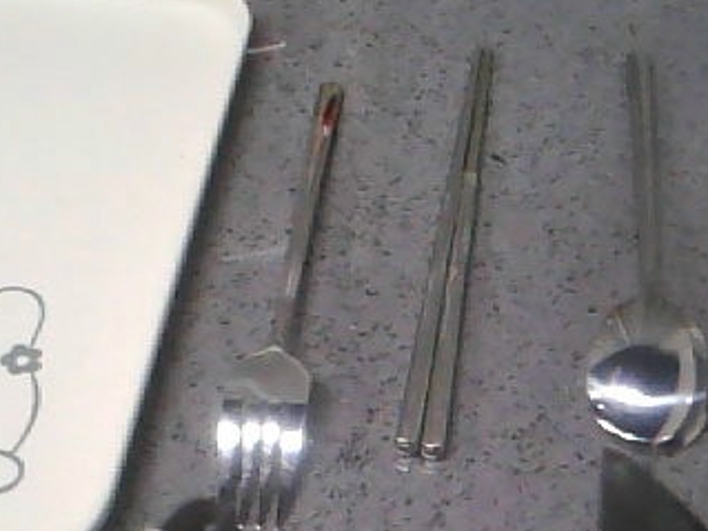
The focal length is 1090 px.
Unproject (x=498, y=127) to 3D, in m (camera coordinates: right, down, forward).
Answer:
(0.053, -0.050, 0.397)

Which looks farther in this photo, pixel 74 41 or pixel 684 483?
pixel 74 41

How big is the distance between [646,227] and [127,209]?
17.3 cm

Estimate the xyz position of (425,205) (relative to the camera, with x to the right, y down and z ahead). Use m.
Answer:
(0.024, -0.020, 0.372)

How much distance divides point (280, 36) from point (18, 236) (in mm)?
135

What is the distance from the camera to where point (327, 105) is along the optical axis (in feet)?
1.326

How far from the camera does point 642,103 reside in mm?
401

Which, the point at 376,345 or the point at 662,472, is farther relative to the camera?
the point at 376,345

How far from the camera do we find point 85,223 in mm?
365

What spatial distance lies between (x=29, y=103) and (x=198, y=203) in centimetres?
9.0

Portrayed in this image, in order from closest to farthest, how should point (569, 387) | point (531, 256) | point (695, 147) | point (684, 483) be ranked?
point (684, 483) → point (569, 387) → point (531, 256) → point (695, 147)

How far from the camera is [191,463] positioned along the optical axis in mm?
305

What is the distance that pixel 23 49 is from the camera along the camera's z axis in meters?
0.427

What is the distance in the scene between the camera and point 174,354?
1.085 feet

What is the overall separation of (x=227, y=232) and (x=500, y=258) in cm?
9.1

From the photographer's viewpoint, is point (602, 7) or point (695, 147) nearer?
point (695, 147)

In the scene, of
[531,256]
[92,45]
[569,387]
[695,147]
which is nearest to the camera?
[569,387]

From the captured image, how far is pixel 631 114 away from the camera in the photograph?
15.77 inches

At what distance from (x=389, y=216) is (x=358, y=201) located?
1.3cm

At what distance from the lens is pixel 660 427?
1.014 feet

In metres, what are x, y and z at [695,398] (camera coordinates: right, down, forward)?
(0.100, 0.039, 0.315)

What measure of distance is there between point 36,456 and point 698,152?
245 millimetres

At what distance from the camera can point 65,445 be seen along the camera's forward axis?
307mm
